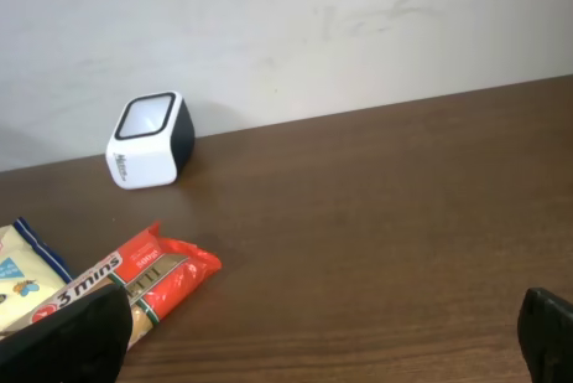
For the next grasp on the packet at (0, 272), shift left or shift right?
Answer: Left
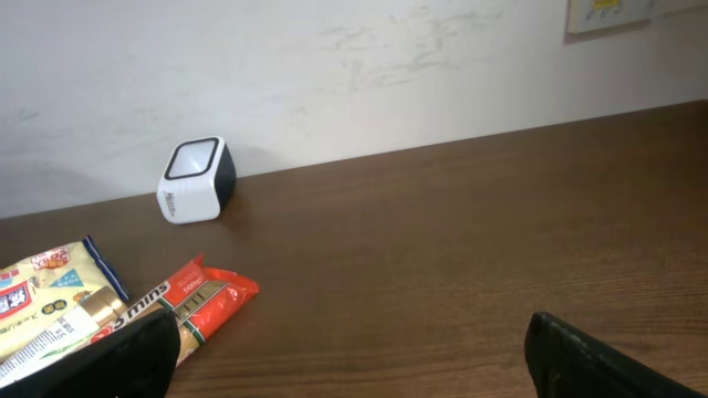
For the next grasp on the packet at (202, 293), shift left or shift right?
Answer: Left
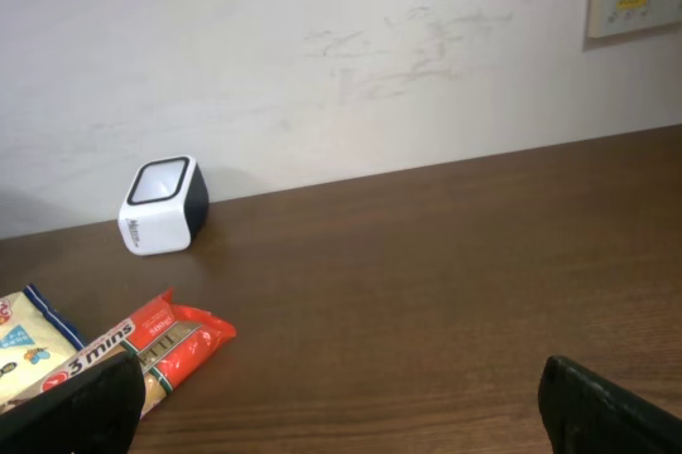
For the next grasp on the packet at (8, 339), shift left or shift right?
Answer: Left
